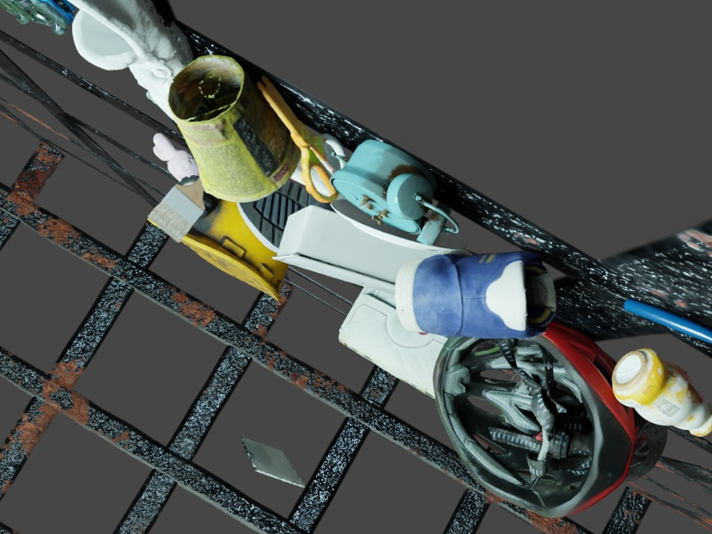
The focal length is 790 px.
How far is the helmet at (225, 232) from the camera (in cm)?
123.3
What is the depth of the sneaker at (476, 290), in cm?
74.7
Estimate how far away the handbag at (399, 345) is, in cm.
123.4
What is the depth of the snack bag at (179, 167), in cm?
80.2
